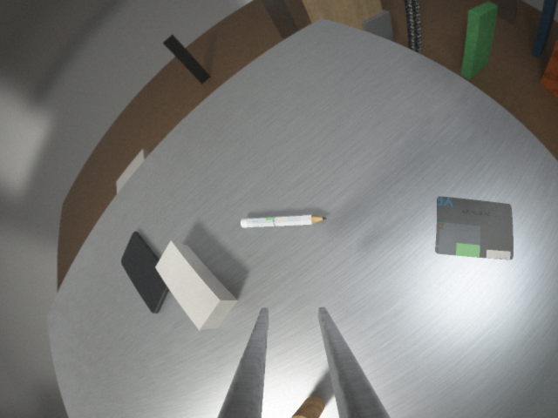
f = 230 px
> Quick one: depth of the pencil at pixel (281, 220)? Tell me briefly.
Along the camera's viewing axis, the pencil at pixel (281, 220) is 8.9 inches out.
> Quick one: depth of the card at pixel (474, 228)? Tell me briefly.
Along the camera's viewing axis, the card at pixel (474, 228) is 6.0 inches out.
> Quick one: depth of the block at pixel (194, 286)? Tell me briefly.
Along the camera's viewing axis, the block at pixel (194, 286) is 8.5 inches out.
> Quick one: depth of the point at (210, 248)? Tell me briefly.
Along the camera's viewing axis, the point at (210, 248) is 10.4 inches out.
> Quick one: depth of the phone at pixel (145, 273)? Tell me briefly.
Along the camera's viewing axis, the phone at pixel (145, 273) is 11.4 inches out.
